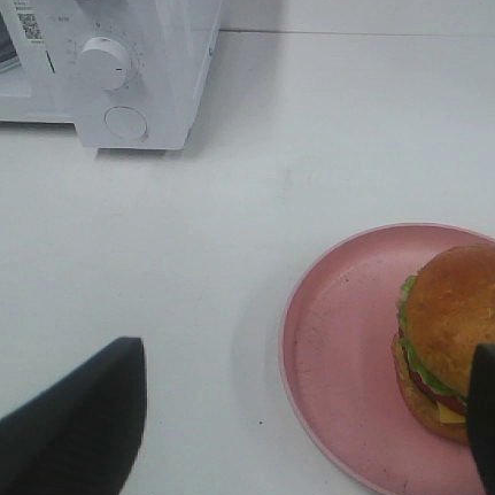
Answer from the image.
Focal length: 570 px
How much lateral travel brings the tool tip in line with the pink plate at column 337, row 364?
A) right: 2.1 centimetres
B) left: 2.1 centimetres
A) right: 2.1 centimetres

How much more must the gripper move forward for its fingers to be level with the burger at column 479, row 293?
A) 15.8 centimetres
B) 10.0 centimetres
A) 15.8 centimetres

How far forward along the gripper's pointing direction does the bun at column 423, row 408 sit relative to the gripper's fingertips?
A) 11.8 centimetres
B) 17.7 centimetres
B) 17.7 centimetres

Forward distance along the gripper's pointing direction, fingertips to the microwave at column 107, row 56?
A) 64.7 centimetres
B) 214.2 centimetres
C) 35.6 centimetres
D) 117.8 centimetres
C) 35.6 centimetres

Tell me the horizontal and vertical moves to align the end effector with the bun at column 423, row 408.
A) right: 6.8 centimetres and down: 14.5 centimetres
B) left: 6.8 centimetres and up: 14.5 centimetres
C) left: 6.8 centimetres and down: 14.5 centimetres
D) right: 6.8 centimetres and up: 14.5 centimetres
A) right: 6.8 centimetres and down: 14.5 centimetres

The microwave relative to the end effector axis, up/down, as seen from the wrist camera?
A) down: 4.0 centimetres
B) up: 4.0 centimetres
B) up: 4.0 centimetres

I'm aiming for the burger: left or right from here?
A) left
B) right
B) right

